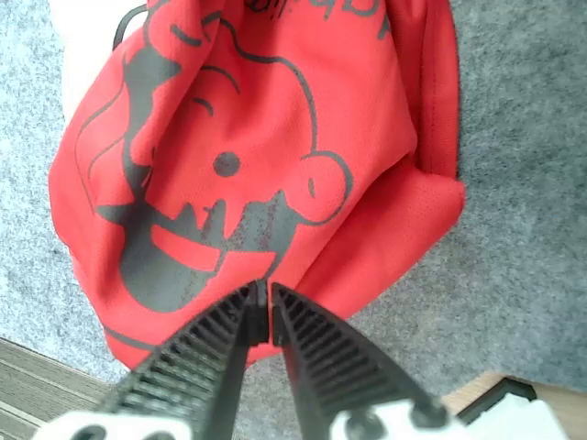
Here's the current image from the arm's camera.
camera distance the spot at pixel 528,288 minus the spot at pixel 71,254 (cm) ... -3.3
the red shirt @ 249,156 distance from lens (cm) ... 15.0
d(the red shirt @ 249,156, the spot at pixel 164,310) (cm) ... 6.6
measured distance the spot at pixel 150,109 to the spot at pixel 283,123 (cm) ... 4.6
